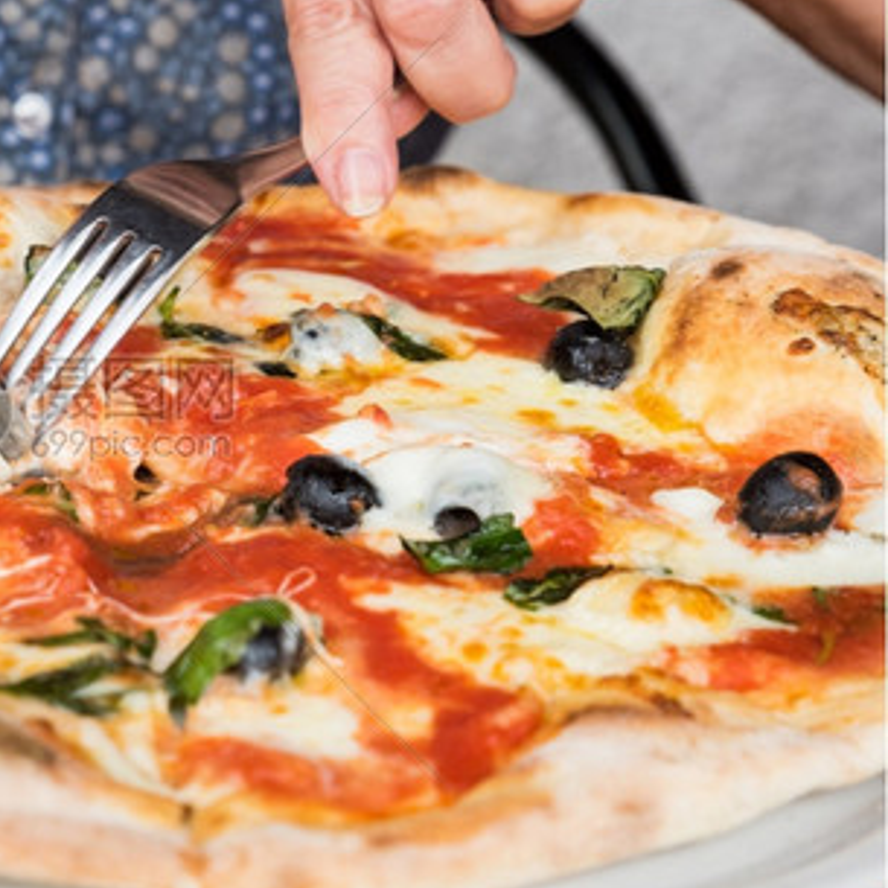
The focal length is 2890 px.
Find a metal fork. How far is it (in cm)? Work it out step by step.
Location: (123, 266)
Edges: (7, 377), (295, 138)
Span in the image = sqrt((295 - 7)**2 + (377 - 138)**2) = 374 px
True span ~ 7.8 cm
Depth = focal length * true span / span in the image = 2890 * 7.8 / 374 = 60.3 cm
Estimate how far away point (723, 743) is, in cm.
49.0
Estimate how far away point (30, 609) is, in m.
0.53
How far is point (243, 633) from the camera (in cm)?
50.9
